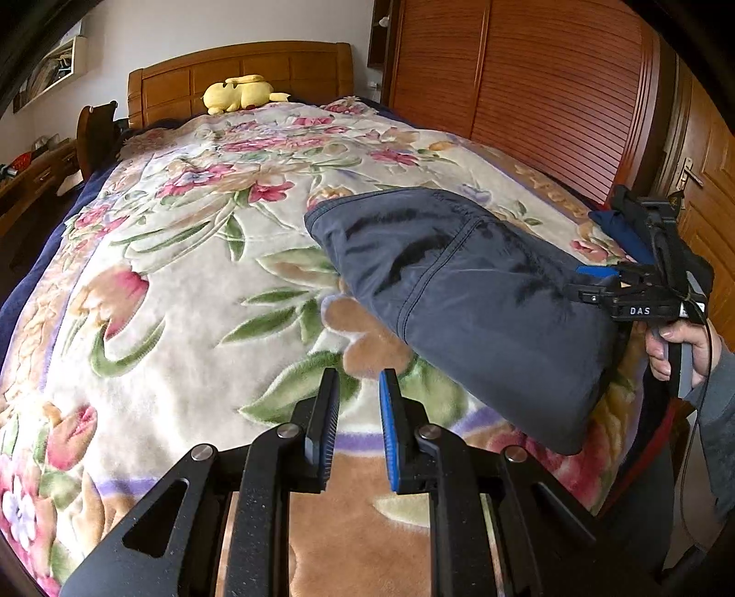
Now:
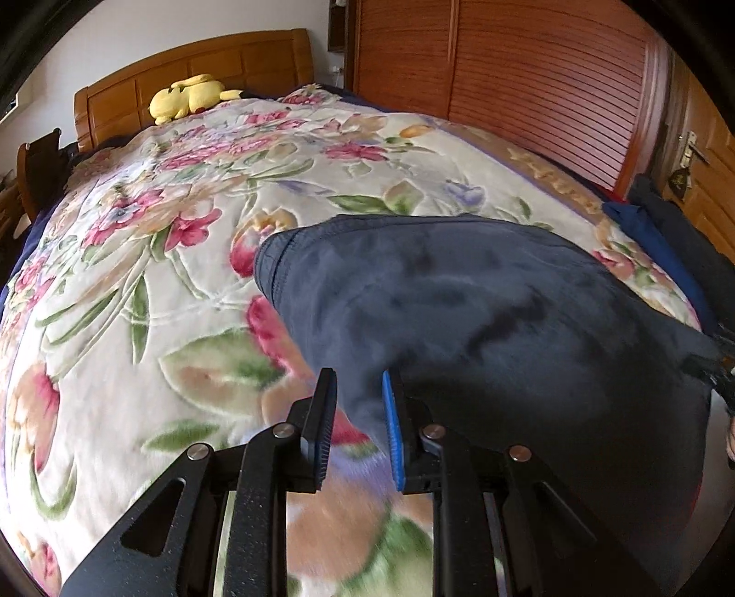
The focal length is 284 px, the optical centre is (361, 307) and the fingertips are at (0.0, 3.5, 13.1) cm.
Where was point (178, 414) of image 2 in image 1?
[276, 284]
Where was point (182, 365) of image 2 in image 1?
[277, 261]
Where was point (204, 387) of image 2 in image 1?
[296, 273]
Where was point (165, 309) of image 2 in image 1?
[258, 233]
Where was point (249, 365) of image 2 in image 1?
[329, 264]
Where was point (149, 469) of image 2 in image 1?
[250, 312]
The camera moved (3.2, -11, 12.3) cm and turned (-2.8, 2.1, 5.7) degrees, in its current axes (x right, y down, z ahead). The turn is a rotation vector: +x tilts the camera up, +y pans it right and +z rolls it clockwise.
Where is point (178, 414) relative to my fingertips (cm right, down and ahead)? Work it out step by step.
Match in image 1: (276, 284)
Lens distortion: too large to triangulate
Depth ≈ 17.2 cm
Right of the camera ≈ -13.9 cm
Down from the camera ≈ 8.1 cm
From the fingertips = (right, down, depth) - fingertips = (-13.9, 8.1, 17.2) - (0.0, 3.5, 13.1) = (-13.9, 4.6, 4.1) cm
Between the fingers? no
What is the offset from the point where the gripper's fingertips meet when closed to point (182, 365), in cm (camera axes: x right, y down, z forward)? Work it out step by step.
Match in image 1: (277, 261)
Lens distortion: too large to triangulate
Depth ≈ 20.2 cm
Right of the camera ≈ -15.1 cm
Down from the camera ≈ 4.9 cm
From the fingertips = (right, down, depth) - fingertips = (-15.1, 4.9, 20.2) - (0.0, 3.5, 13.1) = (-15.1, 1.4, 7.1) cm
Between the fingers? no
